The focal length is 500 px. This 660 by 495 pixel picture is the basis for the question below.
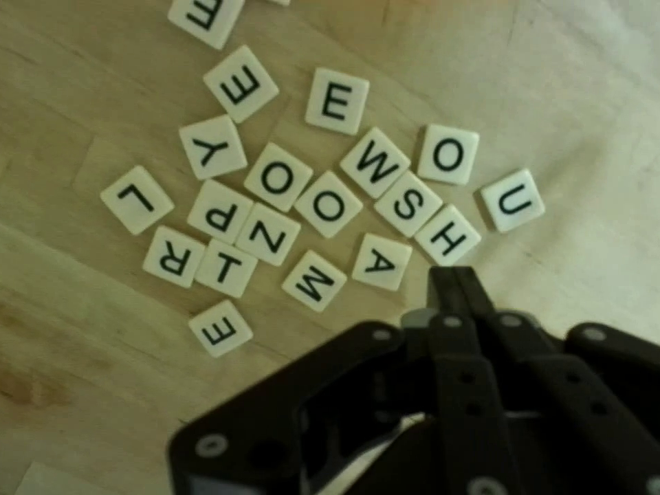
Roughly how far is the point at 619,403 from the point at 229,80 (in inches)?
5.73

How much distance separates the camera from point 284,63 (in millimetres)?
172

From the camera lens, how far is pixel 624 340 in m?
0.114

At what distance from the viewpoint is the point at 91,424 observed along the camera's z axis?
217 mm

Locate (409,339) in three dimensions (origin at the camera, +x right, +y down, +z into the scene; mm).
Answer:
(20, 24, 129)

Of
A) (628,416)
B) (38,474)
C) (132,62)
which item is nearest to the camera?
(628,416)

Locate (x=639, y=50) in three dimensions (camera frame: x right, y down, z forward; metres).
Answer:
(0.107, -0.068, 0.169)

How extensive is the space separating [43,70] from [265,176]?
0.263 ft

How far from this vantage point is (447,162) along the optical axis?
17.8 centimetres

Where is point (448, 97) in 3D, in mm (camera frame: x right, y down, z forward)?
(42, -52, 175)

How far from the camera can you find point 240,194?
183mm

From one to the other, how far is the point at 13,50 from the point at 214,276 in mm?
99

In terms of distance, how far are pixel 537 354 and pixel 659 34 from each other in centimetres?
13.4

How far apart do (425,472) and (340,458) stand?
34 millimetres

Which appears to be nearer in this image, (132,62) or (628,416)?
(628,416)

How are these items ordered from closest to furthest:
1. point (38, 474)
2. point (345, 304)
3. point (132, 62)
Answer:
point (132, 62), point (345, 304), point (38, 474)

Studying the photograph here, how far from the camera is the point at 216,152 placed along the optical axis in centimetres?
17.8

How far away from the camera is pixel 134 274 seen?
0.196 m

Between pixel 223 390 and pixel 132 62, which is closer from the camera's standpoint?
pixel 132 62

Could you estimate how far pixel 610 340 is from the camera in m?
0.113

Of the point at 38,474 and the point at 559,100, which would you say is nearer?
the point at 559,100

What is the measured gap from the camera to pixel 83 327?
203 millimetres

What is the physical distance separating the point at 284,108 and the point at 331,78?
0.064 ft
